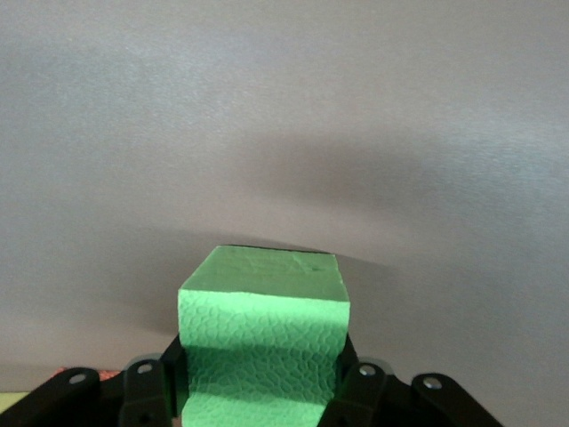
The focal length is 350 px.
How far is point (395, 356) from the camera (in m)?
0.190
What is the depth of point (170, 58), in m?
0.159
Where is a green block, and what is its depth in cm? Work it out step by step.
Pixel: (263, 313)
Edge pixels: (180, 336), (345, 336)
Span in the image = 345 − 180 = 165 px
Actual span ≈ 6.0 cm
Distance = focal length × actual span / span in the image = 350 × 6.0 / 165 = 12.7 cm
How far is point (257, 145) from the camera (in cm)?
16.6
